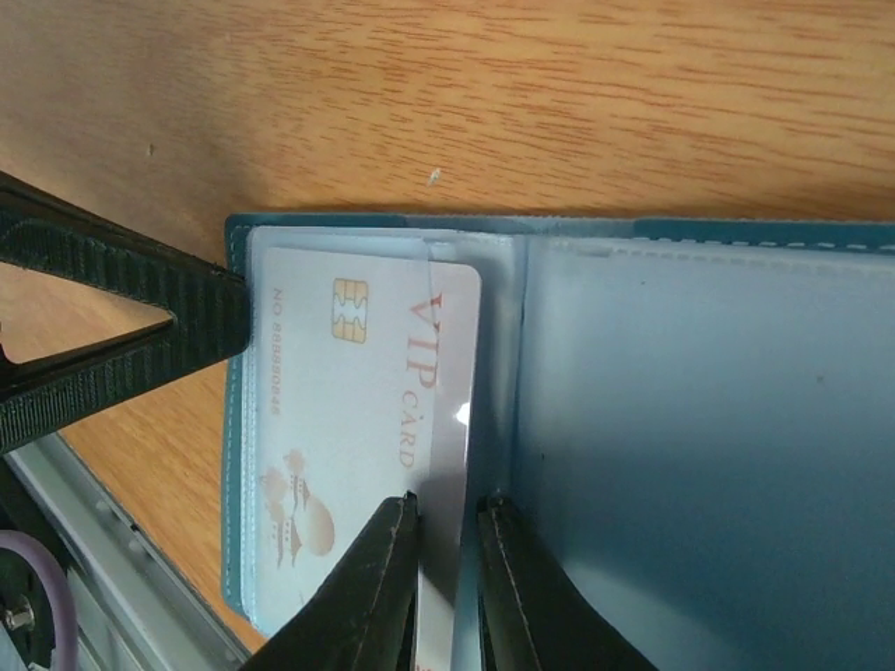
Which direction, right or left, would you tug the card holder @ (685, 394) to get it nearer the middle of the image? left
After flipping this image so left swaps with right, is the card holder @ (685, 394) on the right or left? left
